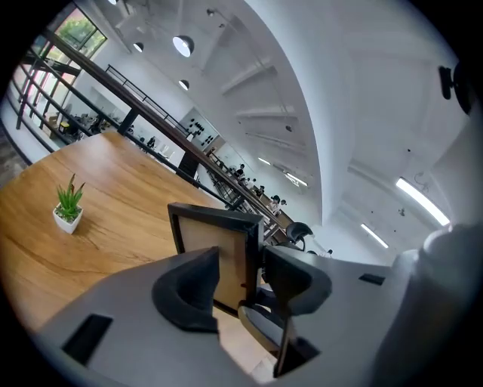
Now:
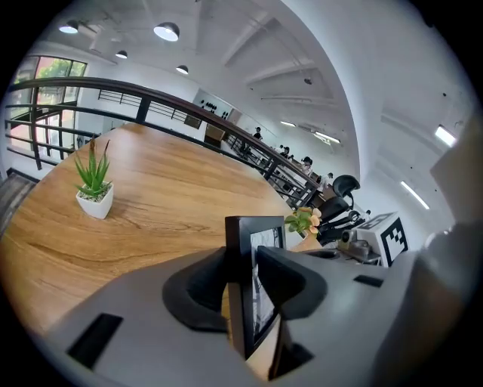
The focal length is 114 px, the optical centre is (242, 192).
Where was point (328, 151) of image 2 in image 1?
[296, 192]
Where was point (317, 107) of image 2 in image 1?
[292, 152]
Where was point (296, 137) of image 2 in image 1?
[270, 174]
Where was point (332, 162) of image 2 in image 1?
[299, 202]
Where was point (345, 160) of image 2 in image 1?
[310, 201]
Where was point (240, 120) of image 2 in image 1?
[222, 147]
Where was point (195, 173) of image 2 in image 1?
[156, 203]
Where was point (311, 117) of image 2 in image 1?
[285, 159]
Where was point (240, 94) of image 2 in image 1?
[228, 124]
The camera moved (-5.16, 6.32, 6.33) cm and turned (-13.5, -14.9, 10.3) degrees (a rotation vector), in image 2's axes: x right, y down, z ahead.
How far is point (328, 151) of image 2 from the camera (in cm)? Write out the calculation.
In image 1: (296, 192)
Lens distortion: too large to triangulate
Depth ≈ 404.2 cm
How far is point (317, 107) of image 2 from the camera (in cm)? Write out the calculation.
In image 1: (292, 152)
Lens distortion: too large to triangulate
Depth ≈ 293.4 cm
